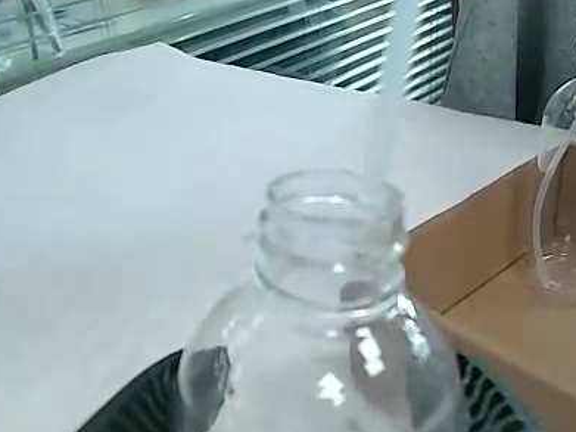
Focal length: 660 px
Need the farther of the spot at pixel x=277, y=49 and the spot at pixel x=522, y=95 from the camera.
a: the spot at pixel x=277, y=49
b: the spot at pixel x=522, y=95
a

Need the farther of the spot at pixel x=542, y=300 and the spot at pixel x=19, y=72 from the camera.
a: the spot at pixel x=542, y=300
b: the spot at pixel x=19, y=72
b

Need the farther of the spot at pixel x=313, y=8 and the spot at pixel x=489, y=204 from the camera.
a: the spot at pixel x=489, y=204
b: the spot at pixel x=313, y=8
b

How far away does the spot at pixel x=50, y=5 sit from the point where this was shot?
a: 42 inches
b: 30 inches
b

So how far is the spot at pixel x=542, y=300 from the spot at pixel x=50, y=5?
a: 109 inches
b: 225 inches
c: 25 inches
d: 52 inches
c

